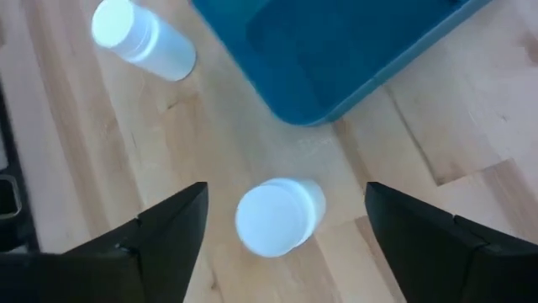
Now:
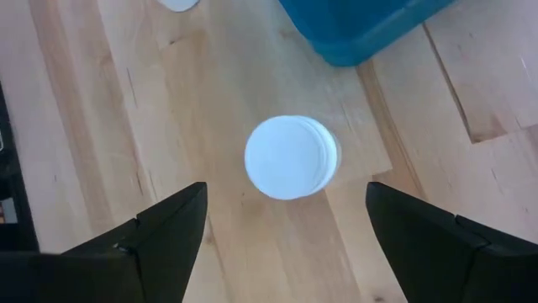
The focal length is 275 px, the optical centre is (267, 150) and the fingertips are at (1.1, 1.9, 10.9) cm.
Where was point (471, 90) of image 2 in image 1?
[431, 136]
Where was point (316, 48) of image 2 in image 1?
[288, 122]
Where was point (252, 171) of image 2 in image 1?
[244, 233]
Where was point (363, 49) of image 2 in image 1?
[336, 112]
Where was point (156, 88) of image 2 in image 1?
[158, 148]
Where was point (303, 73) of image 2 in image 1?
[284, 134]
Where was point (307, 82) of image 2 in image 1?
[288, 141]
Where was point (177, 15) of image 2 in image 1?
[172, 84]
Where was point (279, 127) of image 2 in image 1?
[264, 195]
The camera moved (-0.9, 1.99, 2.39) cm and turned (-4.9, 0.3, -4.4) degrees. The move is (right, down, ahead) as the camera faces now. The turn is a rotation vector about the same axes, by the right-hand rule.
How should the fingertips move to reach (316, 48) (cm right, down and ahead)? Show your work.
Same point in image 1: (288, 122)
Lens distortion: small
Without the rotation = (288, 122) rotated by (4.9, -0.3, 4.4) degrees = (290, 100)
Parallax in y = 100 − 48 = 52 px
Pixels from centre = 100 − 150 = -50 px
Depth = (focal length × move down − pixels from centre × move ahead) ÷ parallax = (275 × 1.99 − (-50) × 2.39) ÷ 52 = (547.25 − (-119.5)) ÷ 52 = 666.75 ÷ 52 = 12.8 cm
Right of the camera = (x − centre x) × depth ÷ focal length = (316 − 267) × 12.8 ÷ 275 = 2.3 cm
Down from the camera = (y − centre y) × depth ÷ focal length = (48 − 150) × 12.8 ÷ 275 = -4.7 cm
From the fingertips = (right, down, depth) − fingertips = (2.3, -4.7, 12.8) − (1.1, 1.9, 10.9) = (1.2, -6.6, 1.9) cm
Between the fingers? no
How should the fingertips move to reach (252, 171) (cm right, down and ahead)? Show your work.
Same point in image 1: (244, 233)
Lens distortion: small
Without the rotation = (244, 233) rotated by (4.9, -0.3, 4.4) degrees = (238, 206)
Parallax in y = 206 − 171 = 35 px
Pixels from centre = 206 − 150 = 56 px
Depth = (focal length × move down − pixels from centre × move ahead) ÷ parallax = (275 × 1.99 − 56 × 2.39) ÷ 35 = (547.25 − 133.84) ÷ 35 = 413.41 ÷ 35 = 11.8 cm
Right of the camera = (x − centre x) × depth ÷ focal length = (252 − 267) × 11.8 ÷ 275 = -0.6 cm
Down from the camera = (y − centre y) × depth ÷ focal length = (171 − 150) × 11.8 ÷ 275 = 0.9 cm
From the fingertips = (right, down, depth) − fingertips = (-0.6, 0.9, 11.8) − (1.1, 1.9, 10.9) = (-1.7, -1.0, 0.9) cm
Between the fingers? maybe
